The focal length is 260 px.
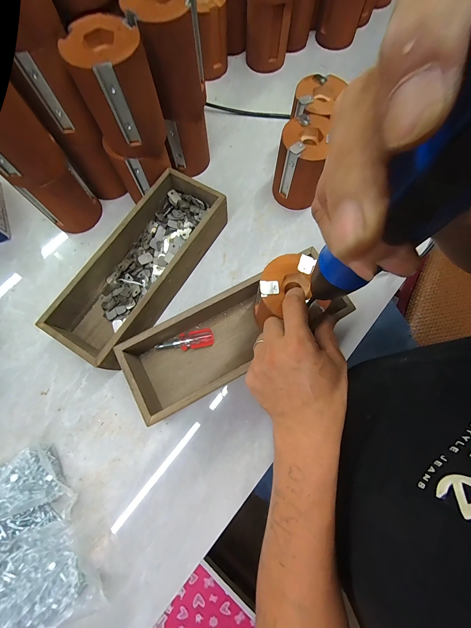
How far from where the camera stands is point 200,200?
0.39 m

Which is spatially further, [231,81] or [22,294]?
[231,81]

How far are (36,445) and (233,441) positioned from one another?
0.25m

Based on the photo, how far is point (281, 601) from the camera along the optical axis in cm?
19.9

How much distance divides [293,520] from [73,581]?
0.27 m

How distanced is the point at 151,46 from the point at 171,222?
0.19m

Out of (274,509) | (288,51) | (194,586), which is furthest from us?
(288,51)

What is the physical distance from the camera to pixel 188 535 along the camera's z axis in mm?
306

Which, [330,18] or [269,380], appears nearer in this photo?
[269,380]

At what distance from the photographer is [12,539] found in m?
0.29

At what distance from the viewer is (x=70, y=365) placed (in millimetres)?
363

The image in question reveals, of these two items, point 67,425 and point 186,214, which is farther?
point 186,214

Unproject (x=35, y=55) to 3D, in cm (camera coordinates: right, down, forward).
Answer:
(-20.3, -26.2, 26.0)

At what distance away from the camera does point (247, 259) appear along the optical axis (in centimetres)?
40.5

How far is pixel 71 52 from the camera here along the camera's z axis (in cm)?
24.4

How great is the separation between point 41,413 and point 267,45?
74.1 cm

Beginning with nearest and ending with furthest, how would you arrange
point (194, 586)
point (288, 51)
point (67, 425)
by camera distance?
point (67, 425)
point (194, 586)
point (288, 51)

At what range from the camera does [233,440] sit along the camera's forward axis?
33.5 cm

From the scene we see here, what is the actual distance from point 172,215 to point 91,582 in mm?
464

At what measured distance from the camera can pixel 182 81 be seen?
32.1 cm

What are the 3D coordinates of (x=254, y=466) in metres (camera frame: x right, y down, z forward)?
(0.025, 0.194, 0.325)

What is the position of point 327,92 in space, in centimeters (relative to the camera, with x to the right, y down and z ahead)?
(13.4, -32.4, 37.5)

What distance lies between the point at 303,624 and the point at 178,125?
54.5cm
